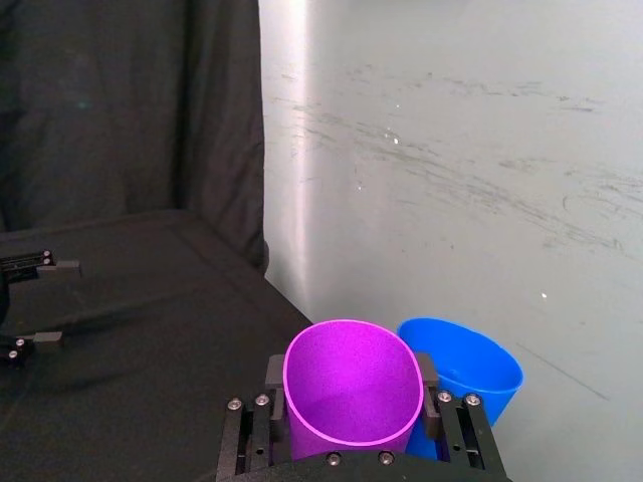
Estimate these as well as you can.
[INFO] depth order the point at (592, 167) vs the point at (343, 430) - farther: The point at (592, 167).
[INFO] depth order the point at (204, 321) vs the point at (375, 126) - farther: The point at (375, 126).
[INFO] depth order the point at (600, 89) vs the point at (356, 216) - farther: The point at (356, 216).
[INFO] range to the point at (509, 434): 24.3 inches.
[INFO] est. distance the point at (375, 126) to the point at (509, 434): 22.4 inches.
